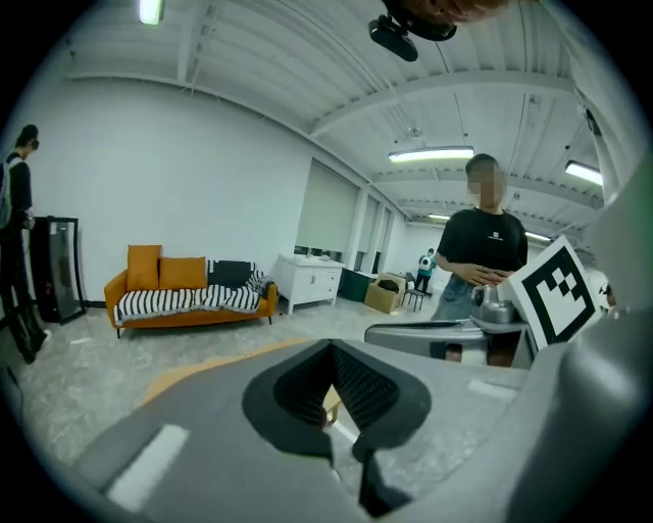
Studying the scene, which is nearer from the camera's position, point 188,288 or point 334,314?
point 188,288

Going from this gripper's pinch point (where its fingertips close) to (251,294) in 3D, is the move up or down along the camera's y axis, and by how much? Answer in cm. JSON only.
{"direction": "down", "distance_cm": 30.0}

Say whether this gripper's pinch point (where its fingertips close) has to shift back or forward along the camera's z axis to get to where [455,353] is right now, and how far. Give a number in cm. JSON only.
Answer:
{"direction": "back", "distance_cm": 2.8}

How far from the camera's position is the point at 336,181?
291.0cm

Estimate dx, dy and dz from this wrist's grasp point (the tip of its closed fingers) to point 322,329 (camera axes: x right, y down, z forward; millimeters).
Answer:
(-64, 818, 1827)

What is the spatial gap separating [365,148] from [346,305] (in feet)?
9.49

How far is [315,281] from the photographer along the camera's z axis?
235.2 centimetres

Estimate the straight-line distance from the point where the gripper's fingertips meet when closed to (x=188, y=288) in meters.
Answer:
1.92

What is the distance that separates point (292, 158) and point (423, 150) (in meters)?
1.83

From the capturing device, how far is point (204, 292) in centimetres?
135.6

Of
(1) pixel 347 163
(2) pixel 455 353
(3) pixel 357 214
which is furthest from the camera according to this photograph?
(3) pixel 357 214

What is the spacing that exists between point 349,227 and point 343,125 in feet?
6.94

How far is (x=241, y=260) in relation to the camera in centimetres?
195.0

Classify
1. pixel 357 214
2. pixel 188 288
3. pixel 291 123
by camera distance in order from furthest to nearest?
pixel 357 214
pixel 291 123
pixel 188 288

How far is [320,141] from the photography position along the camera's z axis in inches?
81.42

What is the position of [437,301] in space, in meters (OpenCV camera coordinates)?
(3.546, 1.244, 4.289)

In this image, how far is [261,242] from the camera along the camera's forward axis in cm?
210.1

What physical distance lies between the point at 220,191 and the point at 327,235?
2.04m

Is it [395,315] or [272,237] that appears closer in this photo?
[272,237]

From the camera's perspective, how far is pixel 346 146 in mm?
2333

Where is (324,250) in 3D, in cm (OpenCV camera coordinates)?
(-4.6, -26.3, 321.5)

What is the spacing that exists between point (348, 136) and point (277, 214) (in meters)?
1.69

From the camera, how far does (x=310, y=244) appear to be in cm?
288.8

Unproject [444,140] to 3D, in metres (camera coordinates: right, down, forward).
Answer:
(1.603, -1.684, 1.465)

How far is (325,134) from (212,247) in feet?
7.83

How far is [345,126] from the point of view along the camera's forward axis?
181.0 centimetres

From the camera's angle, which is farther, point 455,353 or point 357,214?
point 357,214
